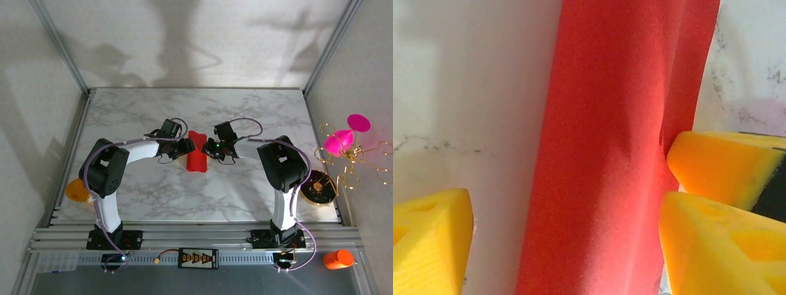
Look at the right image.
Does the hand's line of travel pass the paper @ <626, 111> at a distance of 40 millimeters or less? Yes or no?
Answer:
Yes
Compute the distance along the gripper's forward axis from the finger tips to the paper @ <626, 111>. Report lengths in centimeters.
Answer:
2 centimeters
